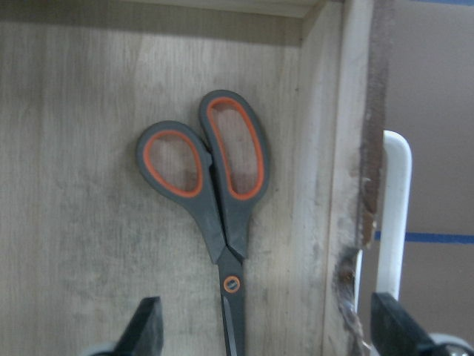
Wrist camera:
(1) how much further does the gripper need to advance to be level with the handle at 239,204
Solution: 5.3 centimeters
(2) How deep is the scissors relative to the fingertips, in the gripper's pointing direction?
Solution: 5.4 centimeters
(3) How far sideways must you move the gripper to be aligned with the scissors?
Solution: Left 2.2 centimeters
(4) Can you confirm the handle at 239,204 lies to the right of the end effector?
Solution: No
(5) State the up/down offset of the scissors from the gripper's pointing line in the tool frame.
Solution: Up 2.7 centimeters
